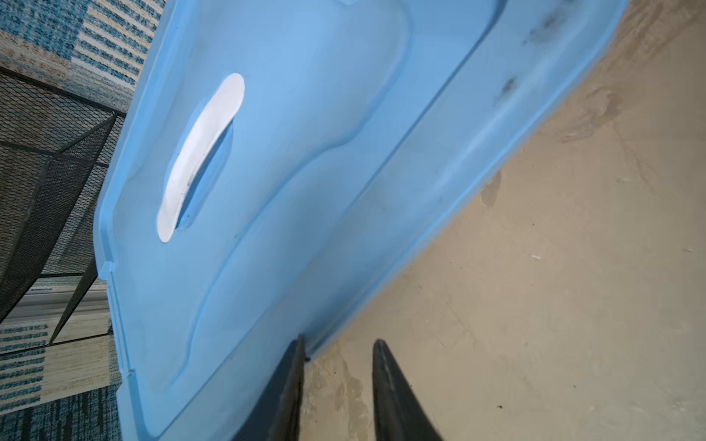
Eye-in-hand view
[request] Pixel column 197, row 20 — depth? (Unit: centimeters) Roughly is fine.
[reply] Looks like 18 cm.
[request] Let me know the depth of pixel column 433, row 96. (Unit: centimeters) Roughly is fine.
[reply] Roughly 8 cm.
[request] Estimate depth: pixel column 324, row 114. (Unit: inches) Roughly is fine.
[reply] 5 in.
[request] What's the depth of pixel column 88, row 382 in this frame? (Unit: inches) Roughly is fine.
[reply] About 17 in.
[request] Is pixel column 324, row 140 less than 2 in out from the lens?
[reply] no
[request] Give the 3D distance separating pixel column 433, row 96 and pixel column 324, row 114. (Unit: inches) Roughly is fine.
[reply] roughly 2 in
